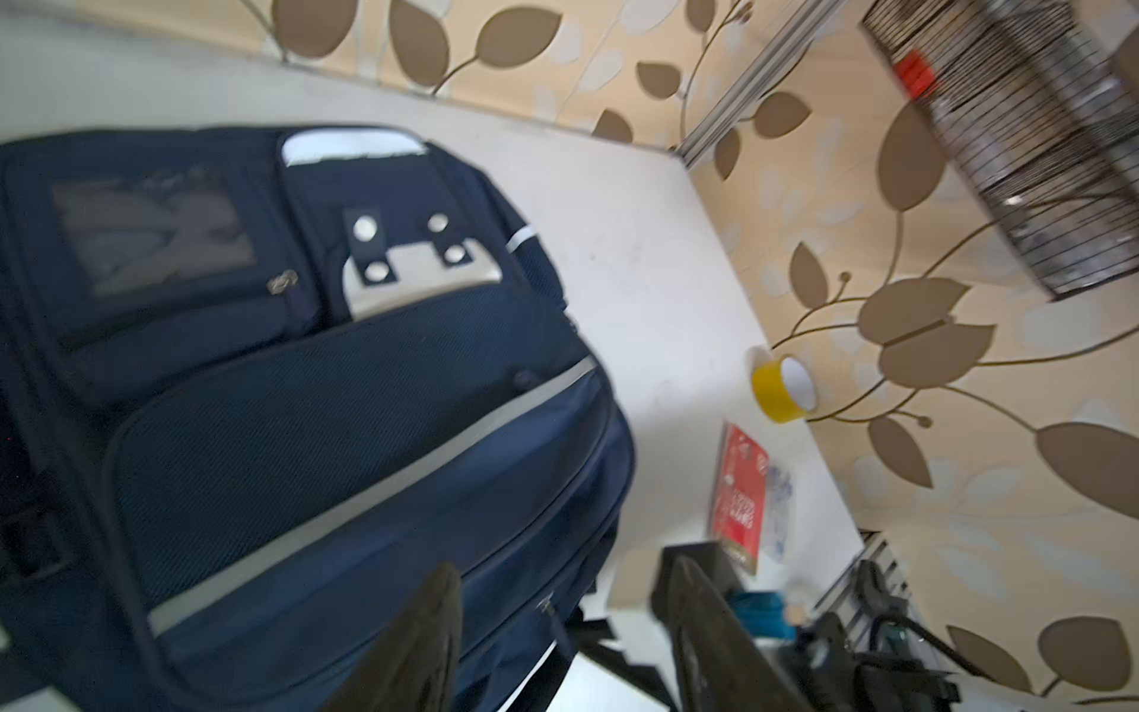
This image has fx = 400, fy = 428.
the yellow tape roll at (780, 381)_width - 90 mm
